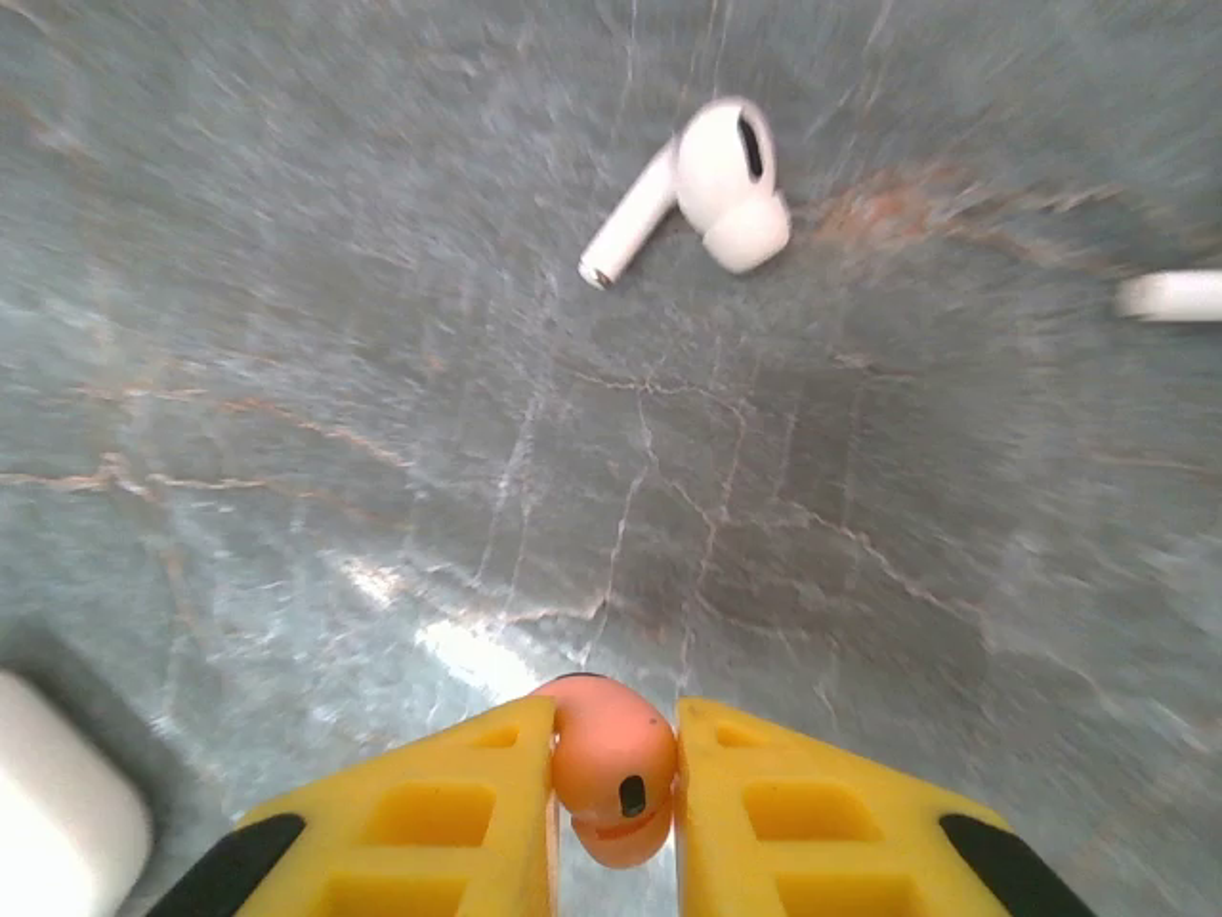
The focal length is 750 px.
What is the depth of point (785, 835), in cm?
7.3
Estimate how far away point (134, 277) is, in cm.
14.5
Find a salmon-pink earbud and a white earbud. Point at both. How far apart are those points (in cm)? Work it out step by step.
Salmon-pink earbud: at (617, 755), depth ≈ 8.2 cm
White earbud: at (715, 170), depth ≈ 10.1 cm
Offset across the image ≈ 7.3 cm
Depth offset = 10.1 - 8.2 = 1.9 cm
Distance = √(offset across the image² + depth offset²) = √(7.3² + 1.9²) = 7.5 cm
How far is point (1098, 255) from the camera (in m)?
0.10
